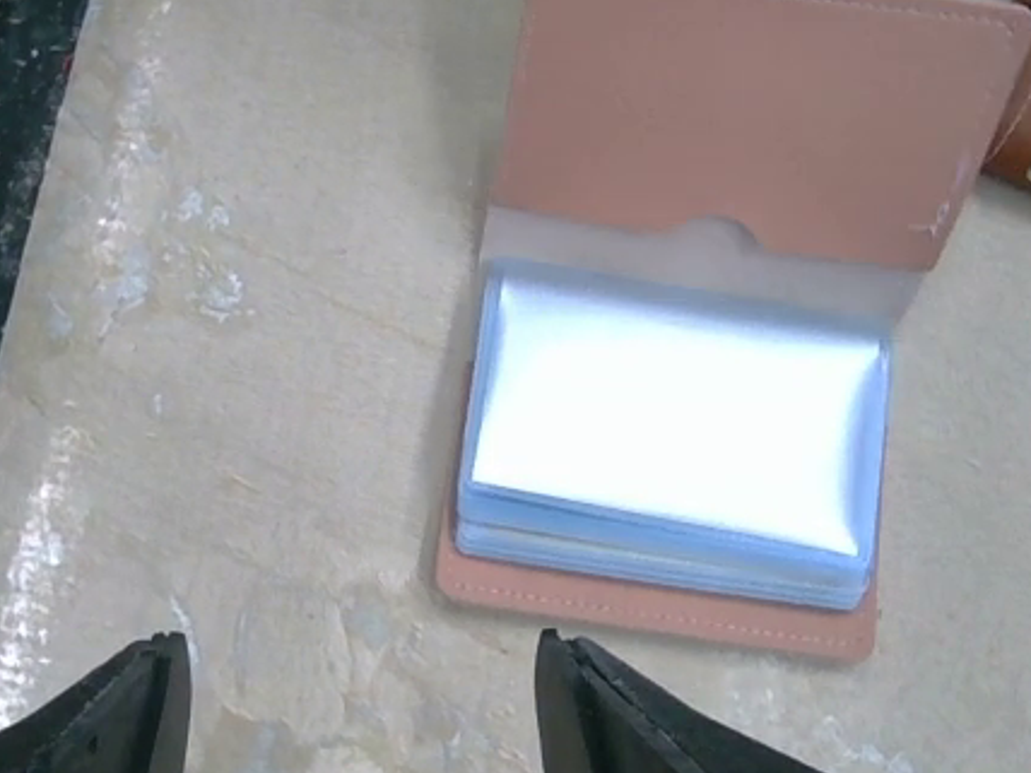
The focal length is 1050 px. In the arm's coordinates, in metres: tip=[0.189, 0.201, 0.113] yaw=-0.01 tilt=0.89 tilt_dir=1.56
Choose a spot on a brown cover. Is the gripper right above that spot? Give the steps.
Brown cover: at (774, 102)
Going straight down, the gripper lands at: (364, 648)
Error right in the image ≈ 0.091 m
Error up in the image ≈ 0.117 m
Image right, in the arm's axes = (cos(yaw), sin(yaw)) = (cos(-0.01), sin(-0.01)) = (1.000, -0.010)
Image up, in the arm's axes = (-sin(yaw), cos(yaw)) = (0.010, 1.000)
Move = error right · image right + error up · image up = 0.091 · (1.000, -0.010) + 0.117 · (0.010, 1.000) = (0.092, 0.116) m
Target = tip + move = (0.189, 0.201) + (0.092, 0.116) = (0.281, 0.317) m
Distance to move = √(0.092² + 0.116²) = 0.148 m
Lined up (within 0.02 m)? 0.148 ≥ 0.02, so no
